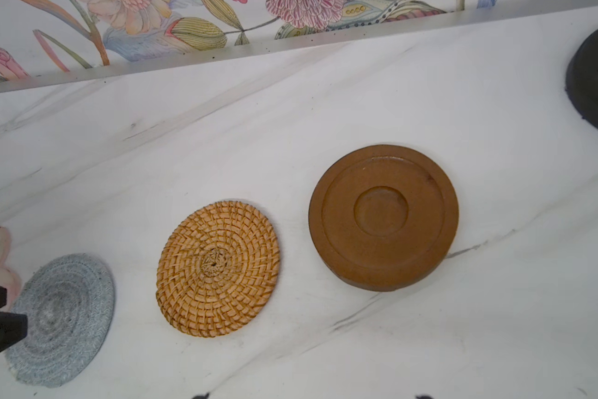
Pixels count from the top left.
Q1. With the origin at the woven tan disc at column 217, row 265 and x increasing to the right in the image, is the brown wooden disc at column 384, row 211's x coordinate negative or positive?
A. negative
B. positive
A1. B.

Q2. When the wrist drifts right in the image from above the woven tan disc at column 217, row 265, is it going toward or away from the brown wooden disc at column 384, row 211?
A. away from
B. toward
A2. B.

